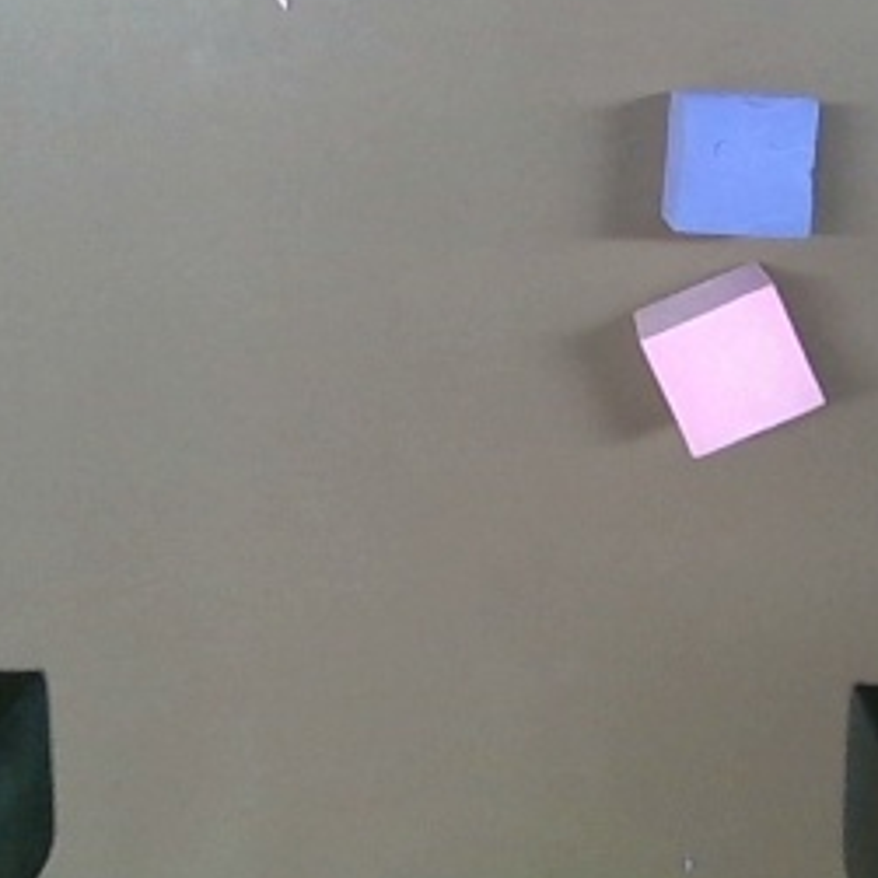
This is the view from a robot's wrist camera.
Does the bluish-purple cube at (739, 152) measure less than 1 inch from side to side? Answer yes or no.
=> No.
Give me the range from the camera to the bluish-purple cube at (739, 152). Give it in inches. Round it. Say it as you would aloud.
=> Twenty-three inches.
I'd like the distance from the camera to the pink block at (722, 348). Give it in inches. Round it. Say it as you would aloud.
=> Twenty-three inches.
